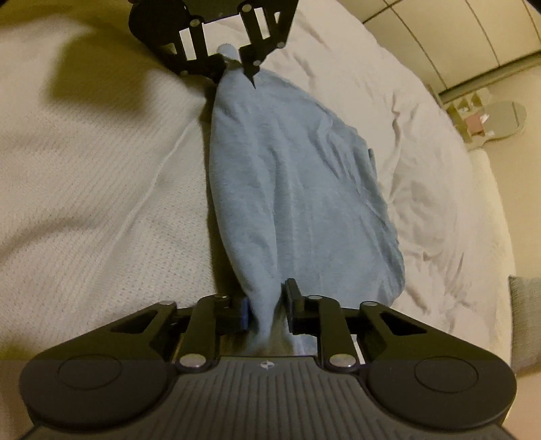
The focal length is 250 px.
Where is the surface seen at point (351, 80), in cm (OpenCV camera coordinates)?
(14.7, -25.6, 36.0)

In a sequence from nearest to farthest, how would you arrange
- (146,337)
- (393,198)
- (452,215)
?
(146,337), (393,198), (452,215)

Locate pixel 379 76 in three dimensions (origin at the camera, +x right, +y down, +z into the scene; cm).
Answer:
(28.3, -38.3, 49.9)

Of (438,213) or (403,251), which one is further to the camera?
(438,213)

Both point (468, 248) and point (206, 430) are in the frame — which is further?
point (468, 248)

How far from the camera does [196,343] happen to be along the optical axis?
0.208 ft

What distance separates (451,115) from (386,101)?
1.47m

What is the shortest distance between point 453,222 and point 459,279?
0.14 m

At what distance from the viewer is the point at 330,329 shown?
0.07m

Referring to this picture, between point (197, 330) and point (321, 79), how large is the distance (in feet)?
1.15

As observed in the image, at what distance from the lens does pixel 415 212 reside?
0.38 m

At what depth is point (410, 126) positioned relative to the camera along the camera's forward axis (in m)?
0.47

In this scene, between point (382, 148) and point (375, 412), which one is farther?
point (382, 148)

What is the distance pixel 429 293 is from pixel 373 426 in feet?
1.35

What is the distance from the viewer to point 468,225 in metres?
0.48

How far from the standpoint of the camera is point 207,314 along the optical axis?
0.08 meters

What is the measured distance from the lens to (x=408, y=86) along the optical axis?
590 mm

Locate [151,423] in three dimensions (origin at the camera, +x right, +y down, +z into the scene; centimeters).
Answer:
(-2.2, 3.7, 3.4)

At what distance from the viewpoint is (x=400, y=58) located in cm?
137.4

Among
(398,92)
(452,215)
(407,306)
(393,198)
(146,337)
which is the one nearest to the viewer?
(146,337)

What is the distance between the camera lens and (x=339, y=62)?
36.4 centimetres

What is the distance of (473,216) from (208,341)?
0.75 m
